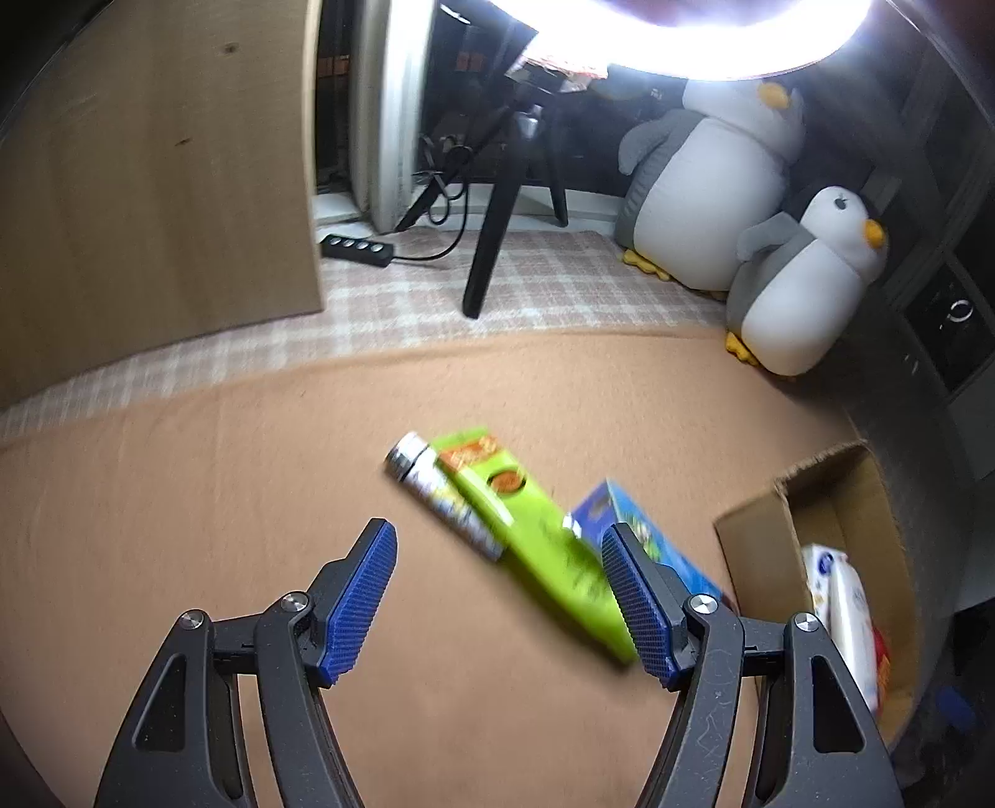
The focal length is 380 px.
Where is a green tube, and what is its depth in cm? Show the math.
Position in the image: (505, 498)
Opposite edges: (521, 560), (563, 522)
Apparent size = √((563 − 521)² + (560 − 522)²) = 57 px
True size ≈ 2.7 cm
Depth = focal length × true size / apparent size = 380 × 2.7 / 57 = 18.0 cm
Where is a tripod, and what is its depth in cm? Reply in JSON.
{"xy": [527, 119], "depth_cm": 19.5}
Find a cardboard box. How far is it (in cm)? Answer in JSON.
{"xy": [765, 559], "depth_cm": 18.1}
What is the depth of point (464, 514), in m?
0.179
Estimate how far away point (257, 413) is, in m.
0.193
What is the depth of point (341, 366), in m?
0.220
